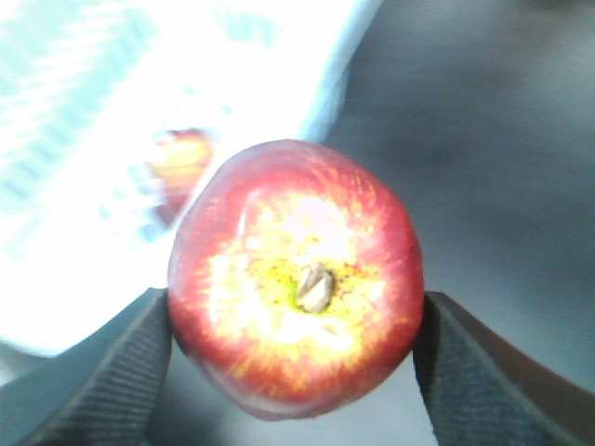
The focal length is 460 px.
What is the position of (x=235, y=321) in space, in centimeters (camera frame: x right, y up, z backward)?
(-1.4, -2.6, -10.5)

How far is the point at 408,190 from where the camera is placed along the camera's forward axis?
366mm

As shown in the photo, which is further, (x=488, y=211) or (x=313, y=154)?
(x=488, y=211)

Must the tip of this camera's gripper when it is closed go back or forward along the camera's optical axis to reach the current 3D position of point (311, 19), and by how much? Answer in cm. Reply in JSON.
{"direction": "forward", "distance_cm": 12.0}

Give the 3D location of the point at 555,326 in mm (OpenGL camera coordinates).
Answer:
(179, -82, -326)

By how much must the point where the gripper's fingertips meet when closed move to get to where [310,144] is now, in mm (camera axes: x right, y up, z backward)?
(3, 47, -4)

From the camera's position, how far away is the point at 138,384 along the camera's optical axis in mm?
96

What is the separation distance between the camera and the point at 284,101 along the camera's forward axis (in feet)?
0.822

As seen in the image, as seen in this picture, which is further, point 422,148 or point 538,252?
point 422,148

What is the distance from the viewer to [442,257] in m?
0.345

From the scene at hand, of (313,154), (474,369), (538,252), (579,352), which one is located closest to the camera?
(474,369)

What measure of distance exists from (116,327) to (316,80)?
173 millimetres

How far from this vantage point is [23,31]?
0.281m

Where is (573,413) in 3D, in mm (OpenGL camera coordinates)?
(41, -30, -69)

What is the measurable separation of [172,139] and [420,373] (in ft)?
1.085

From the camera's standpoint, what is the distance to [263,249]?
108 millimetres

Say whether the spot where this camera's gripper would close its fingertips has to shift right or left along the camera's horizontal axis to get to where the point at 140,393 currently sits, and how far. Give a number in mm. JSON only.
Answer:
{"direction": "left", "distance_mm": 33}

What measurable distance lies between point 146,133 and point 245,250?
30.7 cm

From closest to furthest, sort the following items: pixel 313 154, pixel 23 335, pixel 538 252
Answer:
pixel 313 154
pixel 23 335
pixel 538 252

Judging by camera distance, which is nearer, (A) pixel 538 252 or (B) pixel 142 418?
(B) pixel 142 418

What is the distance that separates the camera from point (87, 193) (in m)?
0.362

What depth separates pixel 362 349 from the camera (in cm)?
10.6

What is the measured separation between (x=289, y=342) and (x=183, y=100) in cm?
32.9

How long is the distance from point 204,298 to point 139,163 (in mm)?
297

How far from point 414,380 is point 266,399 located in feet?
0.777

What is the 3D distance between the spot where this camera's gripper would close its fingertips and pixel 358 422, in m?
0.220

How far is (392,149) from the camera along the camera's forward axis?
0.381m
